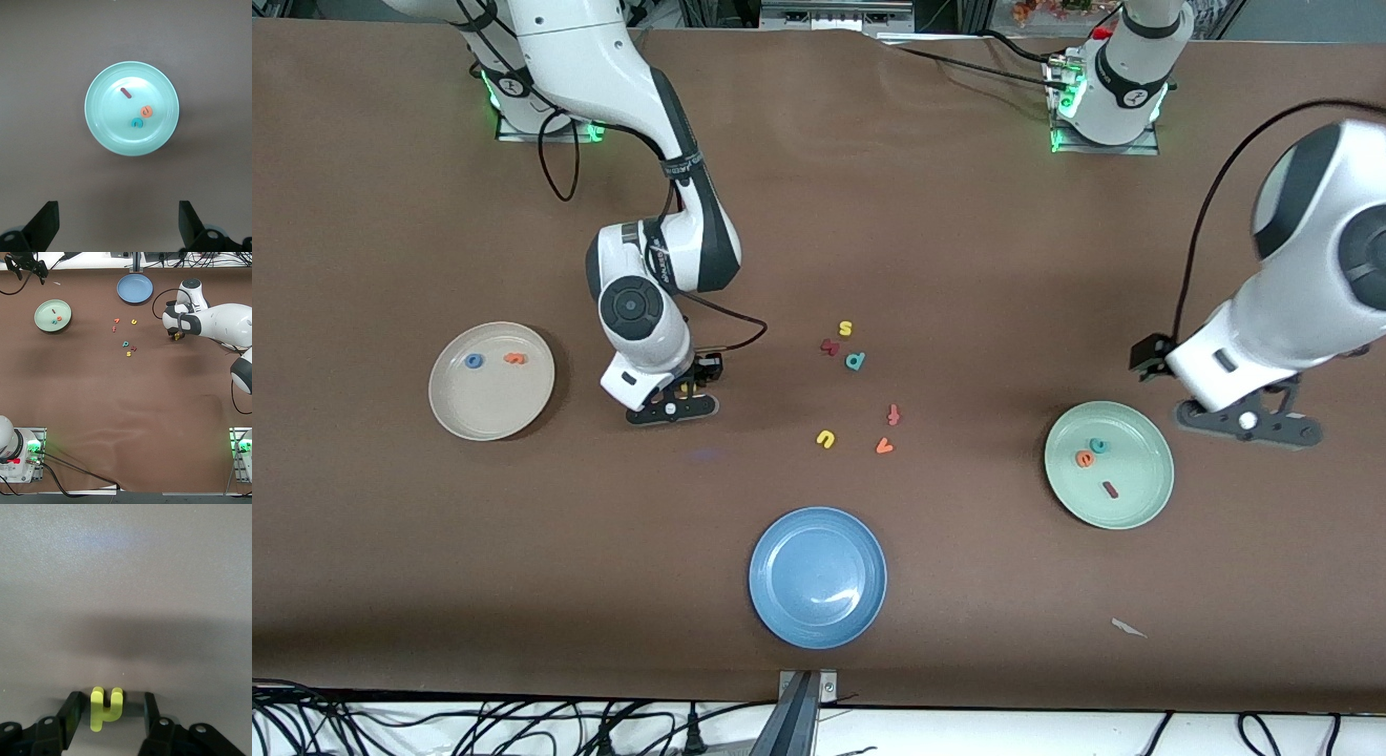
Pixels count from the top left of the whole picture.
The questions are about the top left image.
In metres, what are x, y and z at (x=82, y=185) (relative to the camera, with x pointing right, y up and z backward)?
(-0.107, -0.147, -0.498)

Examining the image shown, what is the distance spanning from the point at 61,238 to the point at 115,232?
0.149m

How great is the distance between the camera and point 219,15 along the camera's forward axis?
393mm

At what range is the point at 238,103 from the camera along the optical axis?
0.420 metres

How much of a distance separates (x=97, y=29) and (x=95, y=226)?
466mm

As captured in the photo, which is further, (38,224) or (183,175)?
(183,175)

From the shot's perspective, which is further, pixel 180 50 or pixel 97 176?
pixel 97 176

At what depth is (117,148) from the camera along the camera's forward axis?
450 mm

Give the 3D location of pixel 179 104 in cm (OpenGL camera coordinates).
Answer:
(11.5, 4.6, -43.5)

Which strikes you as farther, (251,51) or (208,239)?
(251,51)

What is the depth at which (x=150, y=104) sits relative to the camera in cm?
43.5

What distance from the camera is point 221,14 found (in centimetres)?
39.3

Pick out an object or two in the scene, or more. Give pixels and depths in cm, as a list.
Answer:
- green plate (111, 129): 45.4 cm

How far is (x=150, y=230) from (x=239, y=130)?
318 mm

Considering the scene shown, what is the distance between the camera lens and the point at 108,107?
17.52 inches

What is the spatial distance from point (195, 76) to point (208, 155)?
0.579ft

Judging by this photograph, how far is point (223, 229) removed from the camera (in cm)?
47.7

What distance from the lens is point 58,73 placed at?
0.454 metres
